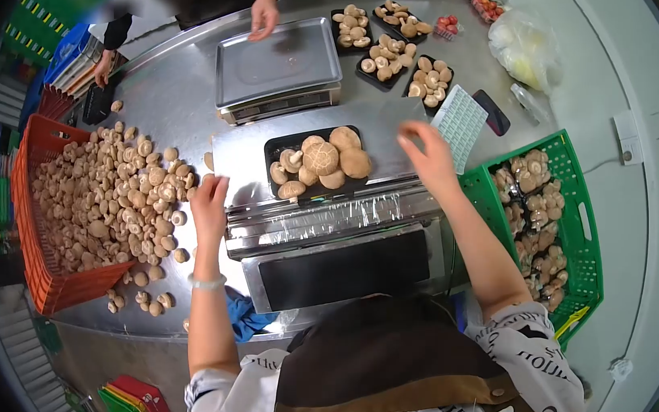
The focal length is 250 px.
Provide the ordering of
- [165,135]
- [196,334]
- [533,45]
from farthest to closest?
[165,135] > [533,45] > [196,334]

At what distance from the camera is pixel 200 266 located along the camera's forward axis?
330mm

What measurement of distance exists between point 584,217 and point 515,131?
404 mm

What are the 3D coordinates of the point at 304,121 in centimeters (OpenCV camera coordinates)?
(-5.1, -16.9, 47.5)

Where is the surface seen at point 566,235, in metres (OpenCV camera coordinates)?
(0.674, 0.092, 0.462)

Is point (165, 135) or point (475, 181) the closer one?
point (475, 181)

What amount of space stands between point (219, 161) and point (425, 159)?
39.4cm

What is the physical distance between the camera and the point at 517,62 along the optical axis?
19.32 inches

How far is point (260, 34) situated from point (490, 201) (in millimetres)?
625

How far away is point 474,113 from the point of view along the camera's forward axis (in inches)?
23.67

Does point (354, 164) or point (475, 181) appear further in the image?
point (475, 181)

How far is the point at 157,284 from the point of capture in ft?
2.052

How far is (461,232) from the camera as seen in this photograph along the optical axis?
1.139ft

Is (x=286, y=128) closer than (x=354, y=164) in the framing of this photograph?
No

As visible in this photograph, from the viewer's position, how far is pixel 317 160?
408mm

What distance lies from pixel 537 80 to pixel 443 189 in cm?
55.4

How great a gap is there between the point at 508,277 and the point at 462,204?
14.5 cm

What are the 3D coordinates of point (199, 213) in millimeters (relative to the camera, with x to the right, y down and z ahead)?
(-193, 12, 331)

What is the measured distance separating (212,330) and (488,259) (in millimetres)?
442

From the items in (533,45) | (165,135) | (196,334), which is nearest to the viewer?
(196,334)

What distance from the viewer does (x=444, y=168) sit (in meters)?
0.340

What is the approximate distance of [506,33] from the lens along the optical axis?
1.587 feet

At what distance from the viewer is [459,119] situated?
1.973 ft
